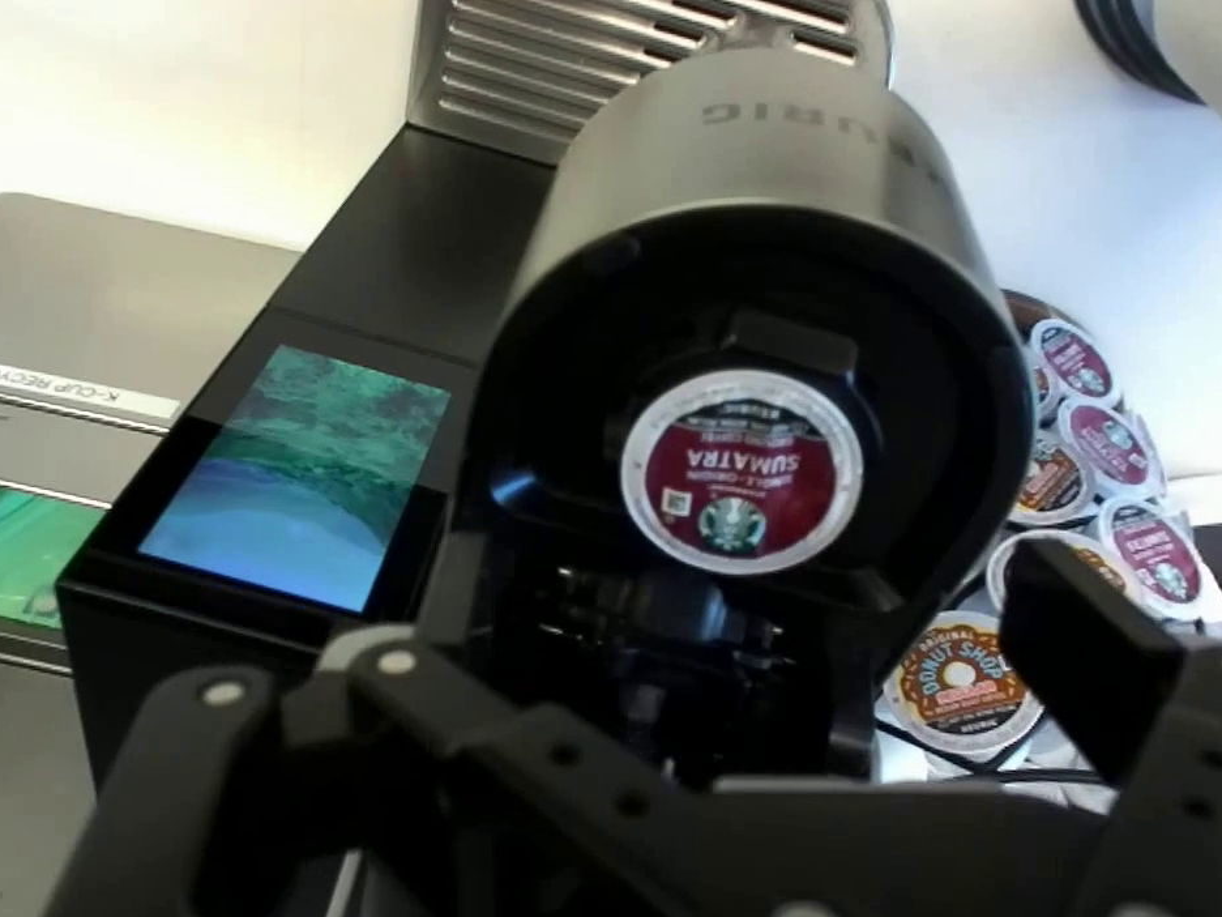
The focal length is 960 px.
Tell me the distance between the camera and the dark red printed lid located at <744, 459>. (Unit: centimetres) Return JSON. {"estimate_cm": 19.2}
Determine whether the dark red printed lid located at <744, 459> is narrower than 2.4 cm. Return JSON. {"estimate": false}
